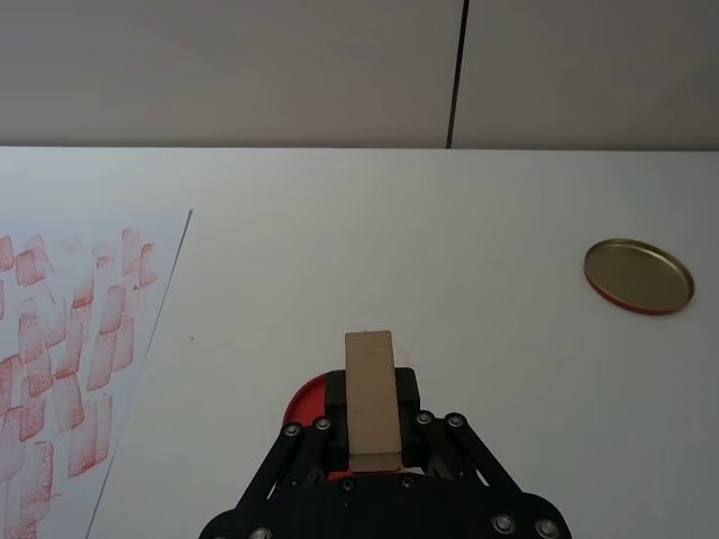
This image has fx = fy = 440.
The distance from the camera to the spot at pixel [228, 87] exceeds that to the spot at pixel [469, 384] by 135 mm.
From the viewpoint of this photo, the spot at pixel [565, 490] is 206 mm away.
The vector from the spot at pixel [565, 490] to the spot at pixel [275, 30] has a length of 362 mm.
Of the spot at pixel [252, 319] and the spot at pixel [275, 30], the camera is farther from the spot at pixel [275, 30].
